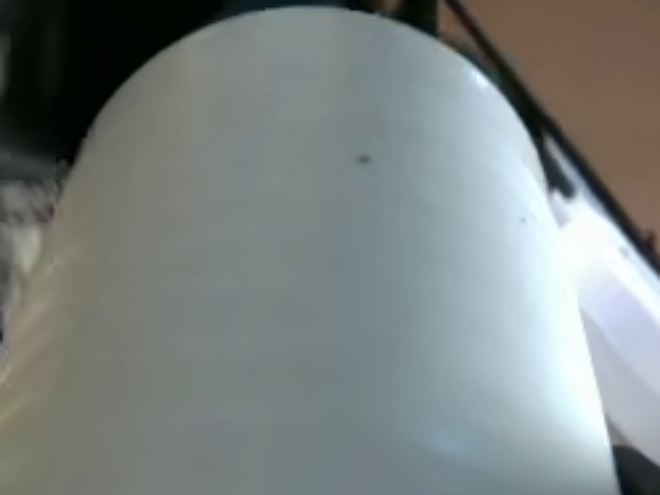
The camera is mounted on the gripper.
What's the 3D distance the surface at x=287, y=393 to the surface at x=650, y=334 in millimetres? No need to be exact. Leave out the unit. 289
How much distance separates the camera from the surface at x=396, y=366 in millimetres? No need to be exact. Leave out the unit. 71
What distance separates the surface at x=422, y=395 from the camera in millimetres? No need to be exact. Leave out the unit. 70
